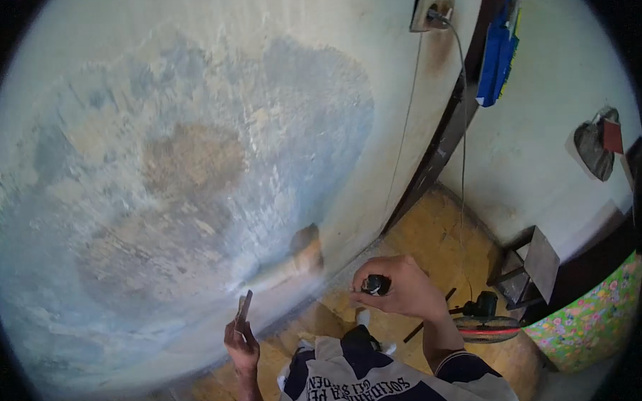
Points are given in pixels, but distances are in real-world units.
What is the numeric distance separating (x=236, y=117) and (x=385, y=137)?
367 mm

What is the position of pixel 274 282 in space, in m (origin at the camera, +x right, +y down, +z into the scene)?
(-0.144, 0.257, 0.646)

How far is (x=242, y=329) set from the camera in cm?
37.2

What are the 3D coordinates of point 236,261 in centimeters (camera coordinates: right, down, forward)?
(-16.1, 11.5, 38.6)

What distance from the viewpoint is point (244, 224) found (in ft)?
1.077

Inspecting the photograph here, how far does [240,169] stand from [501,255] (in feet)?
7.059

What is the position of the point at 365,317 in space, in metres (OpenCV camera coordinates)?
(0.313, 0.812, 1.344)

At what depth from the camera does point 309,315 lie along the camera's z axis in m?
1.365

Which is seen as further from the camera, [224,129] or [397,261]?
[397,261]

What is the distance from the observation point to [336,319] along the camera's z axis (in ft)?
4.503

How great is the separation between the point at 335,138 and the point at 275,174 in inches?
4.45

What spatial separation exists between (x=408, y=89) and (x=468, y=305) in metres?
1.229

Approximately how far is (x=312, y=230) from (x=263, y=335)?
1167mm

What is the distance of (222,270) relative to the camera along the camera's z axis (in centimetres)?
37.0

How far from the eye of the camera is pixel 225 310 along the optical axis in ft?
1.718

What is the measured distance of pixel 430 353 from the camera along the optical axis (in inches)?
12.94

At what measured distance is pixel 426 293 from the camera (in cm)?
26.1

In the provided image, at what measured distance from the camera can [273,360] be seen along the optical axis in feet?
3.996

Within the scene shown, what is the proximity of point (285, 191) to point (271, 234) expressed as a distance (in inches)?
4.39

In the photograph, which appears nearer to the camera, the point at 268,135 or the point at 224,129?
the point at 224,129
